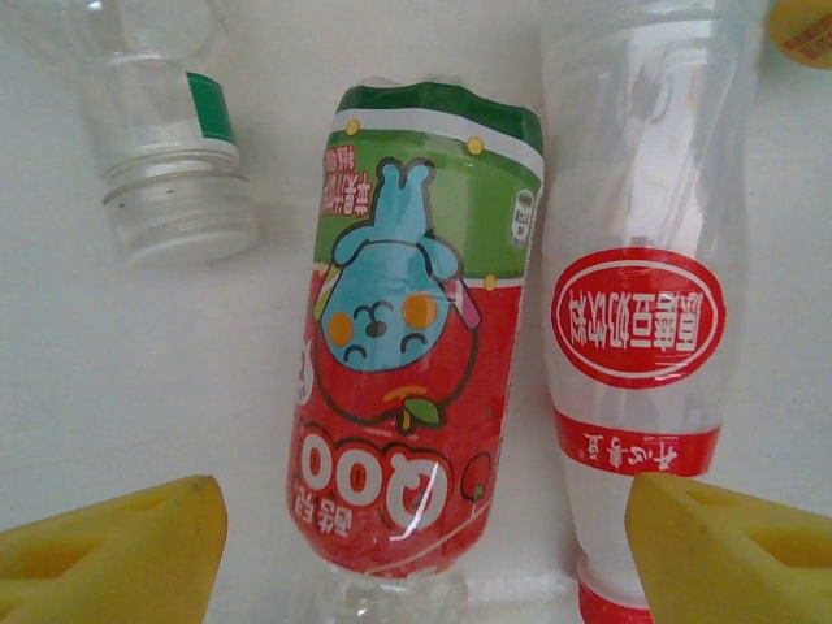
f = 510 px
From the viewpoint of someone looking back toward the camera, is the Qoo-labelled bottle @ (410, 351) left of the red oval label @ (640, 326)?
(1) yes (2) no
2
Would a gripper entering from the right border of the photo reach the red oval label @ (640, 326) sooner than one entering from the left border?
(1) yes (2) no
1
